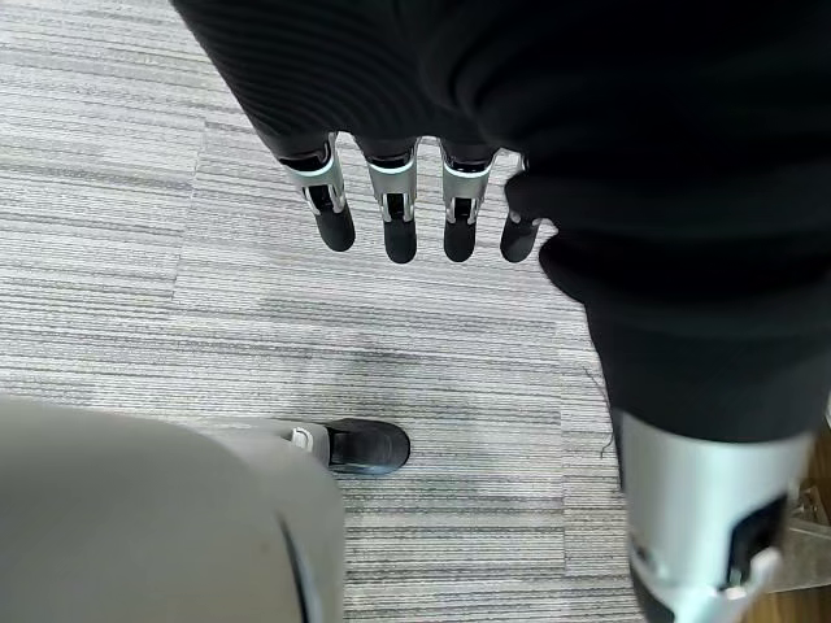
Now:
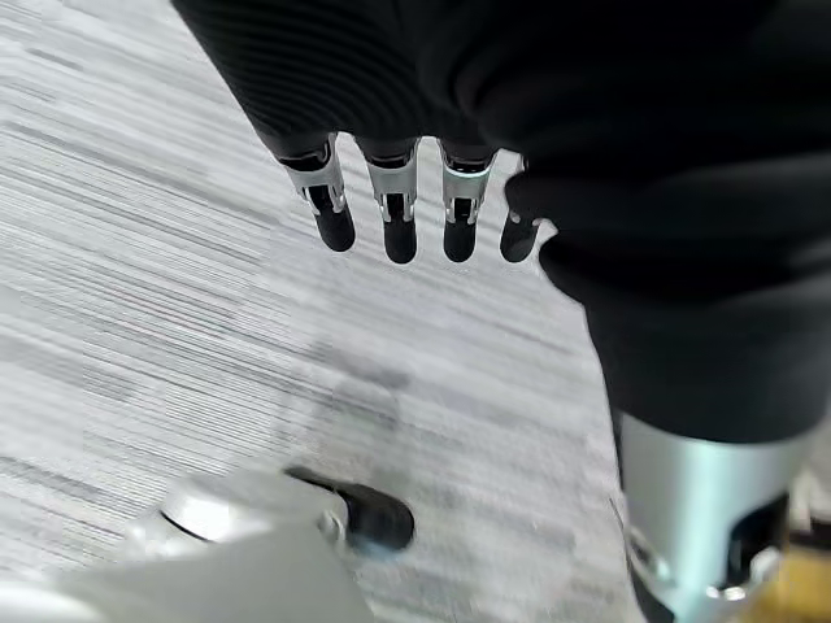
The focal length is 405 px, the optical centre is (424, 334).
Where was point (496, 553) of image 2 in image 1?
[492, 451]
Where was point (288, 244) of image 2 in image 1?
[208, 208]
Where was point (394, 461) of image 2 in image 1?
[374, 394]
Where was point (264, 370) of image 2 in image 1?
[220, 340]
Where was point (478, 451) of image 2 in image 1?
[453, 364]
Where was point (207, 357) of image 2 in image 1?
[157, 341]
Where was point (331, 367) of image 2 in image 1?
[292, 322]
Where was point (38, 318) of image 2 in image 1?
out of view
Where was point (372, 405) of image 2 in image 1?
[339, 347]
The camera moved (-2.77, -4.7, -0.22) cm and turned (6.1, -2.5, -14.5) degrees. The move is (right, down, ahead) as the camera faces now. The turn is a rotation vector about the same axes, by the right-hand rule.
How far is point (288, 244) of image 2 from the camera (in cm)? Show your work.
In image 1: (208, 208)
Lens distortion: small
Corrected for the turn = (208, 208) rotated by (-6.1, 2.5, 14.5) degrees = (267, 211)
Disparity in y = 211 - 244 = -33 px
Pixels from centre = 211 - 334 = -123 px
Depth = (focal length × move down - pixels from centre × move ahead) / disparity = (405 × (-4.7) - (-123) × (-0.22)) / (-33) = (-1903.5 - 27.06) / (-33) = -1930.56 / (-33) = 58.5 cm
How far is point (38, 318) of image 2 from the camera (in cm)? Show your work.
In image 1: out of view, so can't triangulate
Depth by eye ≈ 50.7 cm
